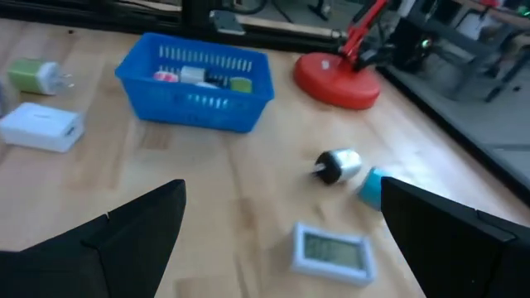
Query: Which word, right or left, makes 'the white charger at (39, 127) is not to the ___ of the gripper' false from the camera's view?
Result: left
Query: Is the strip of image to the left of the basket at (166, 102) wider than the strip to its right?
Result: no
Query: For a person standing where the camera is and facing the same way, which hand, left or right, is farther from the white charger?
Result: right
